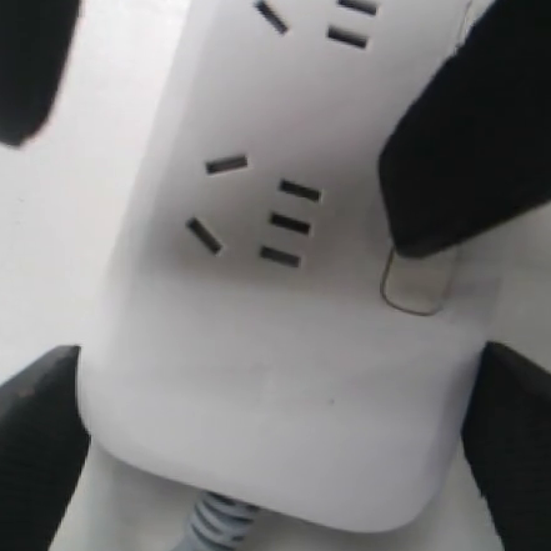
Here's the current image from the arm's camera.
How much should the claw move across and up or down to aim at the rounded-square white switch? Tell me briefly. Approximately 2.4cm right and 2.8cm up.
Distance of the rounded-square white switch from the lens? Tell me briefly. Close to 10.9cm.
